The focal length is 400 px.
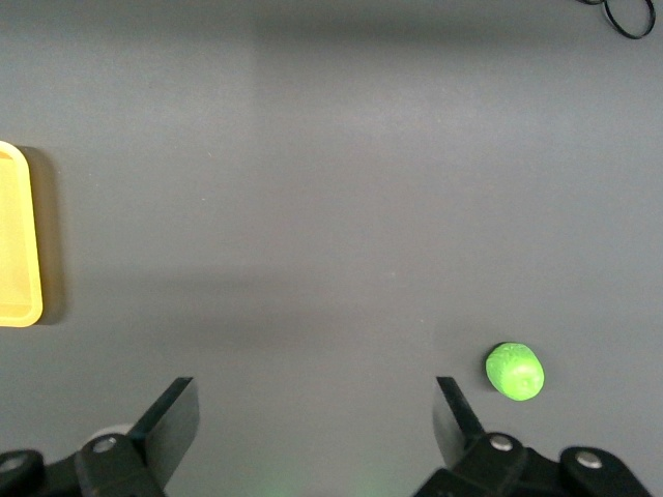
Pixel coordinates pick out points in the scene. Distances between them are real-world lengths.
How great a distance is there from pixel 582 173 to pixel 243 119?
0.47 m

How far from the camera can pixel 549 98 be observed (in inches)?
21.11

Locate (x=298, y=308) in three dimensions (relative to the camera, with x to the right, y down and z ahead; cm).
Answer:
(-5.3, 8.6, 59.8)

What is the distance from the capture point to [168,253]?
58.2cm

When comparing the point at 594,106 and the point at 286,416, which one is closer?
the point at 594,106

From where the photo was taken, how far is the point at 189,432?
0.14 m

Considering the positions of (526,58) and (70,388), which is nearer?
(526,58)

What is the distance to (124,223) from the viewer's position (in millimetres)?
574

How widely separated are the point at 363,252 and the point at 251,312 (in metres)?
0.19

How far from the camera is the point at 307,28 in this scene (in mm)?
520

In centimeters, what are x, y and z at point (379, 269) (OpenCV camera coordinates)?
(6.6, 2.9, 58.6)

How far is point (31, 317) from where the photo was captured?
572 mm

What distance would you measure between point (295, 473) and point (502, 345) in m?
0.39

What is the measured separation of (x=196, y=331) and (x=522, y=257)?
0.50 metres

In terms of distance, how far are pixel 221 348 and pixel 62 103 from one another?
16.10 inches

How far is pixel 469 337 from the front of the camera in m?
0.61

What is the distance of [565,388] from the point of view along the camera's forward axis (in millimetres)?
624

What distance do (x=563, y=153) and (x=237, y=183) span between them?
0.45 meters

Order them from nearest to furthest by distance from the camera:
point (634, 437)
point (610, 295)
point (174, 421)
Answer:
1. point (174, 421)
2. point (610, 295)
3. point (634, 437)

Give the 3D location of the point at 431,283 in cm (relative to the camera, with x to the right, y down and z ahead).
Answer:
(14.3, 4.9, 58.9)

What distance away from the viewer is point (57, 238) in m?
0.58

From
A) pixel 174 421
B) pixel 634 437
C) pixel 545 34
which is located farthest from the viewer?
pixel 634 437

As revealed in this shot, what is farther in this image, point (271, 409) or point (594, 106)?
point (271, 409)
